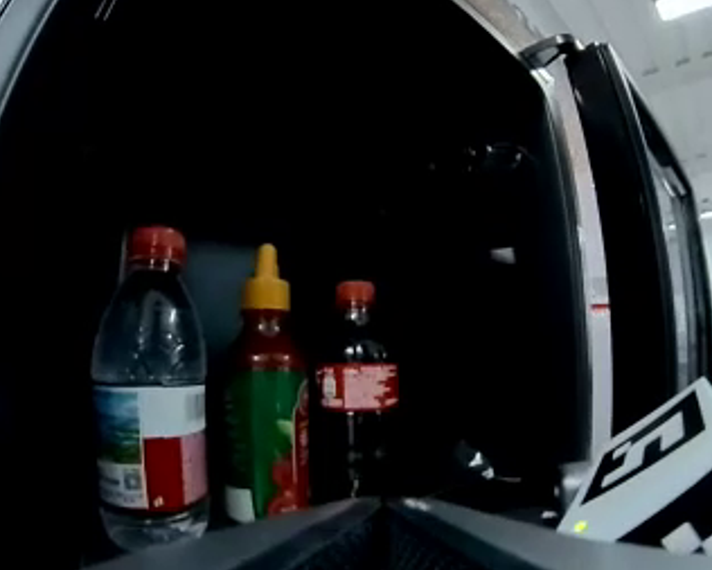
sensor-to-surface at <156, 458> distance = 14 cm
the surface at <194, 447> camera range = 16 cm
lens-to-surface at <600, 79> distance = 24 cm
distance camera to the surface at <379, 393> = 22 cm
which nearer the surface at <109, 519> or the surface at <613, 93> = the surface at <109, 519>
point-to-point distance the surface at <156, 458>–the surface at <109, 519> = 5 cm
the surface at <357, 372> camera depth = 22 cm
the surface at <600, 79> ↔ the surface at <194, 447> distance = 40 cm
